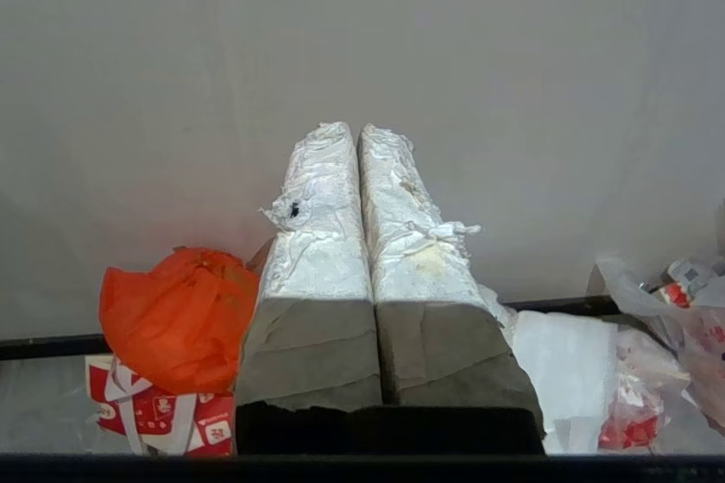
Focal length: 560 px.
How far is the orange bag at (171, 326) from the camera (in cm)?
74.7
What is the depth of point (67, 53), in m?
0.620
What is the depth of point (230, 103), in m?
0.671
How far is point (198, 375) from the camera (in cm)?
67.5
